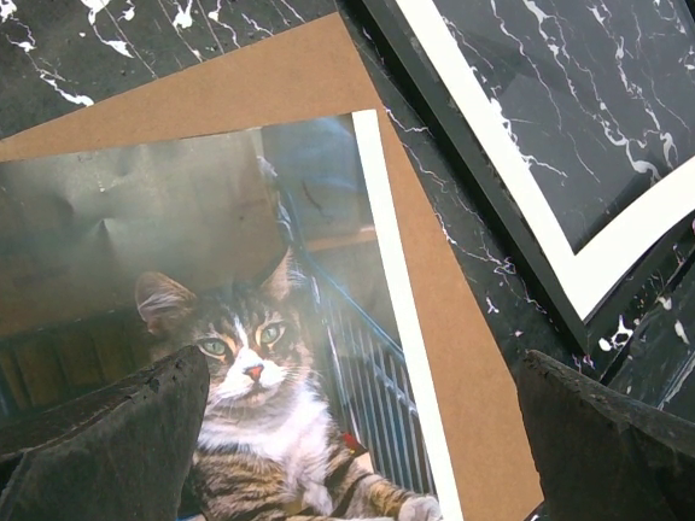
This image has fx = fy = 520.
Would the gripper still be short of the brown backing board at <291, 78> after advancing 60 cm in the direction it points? No
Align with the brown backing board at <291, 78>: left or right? left
